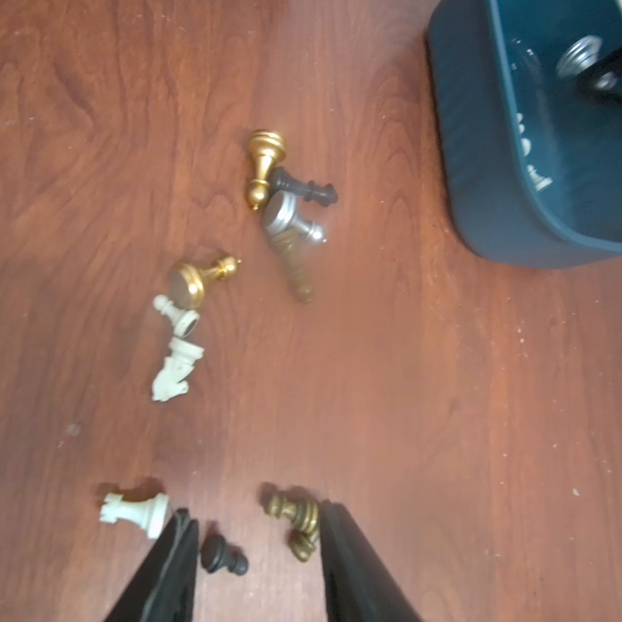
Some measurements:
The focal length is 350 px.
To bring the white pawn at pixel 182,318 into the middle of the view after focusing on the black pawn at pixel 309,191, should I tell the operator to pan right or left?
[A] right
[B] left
[B] left
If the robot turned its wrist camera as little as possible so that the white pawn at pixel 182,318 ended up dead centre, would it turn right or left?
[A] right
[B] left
[B] left
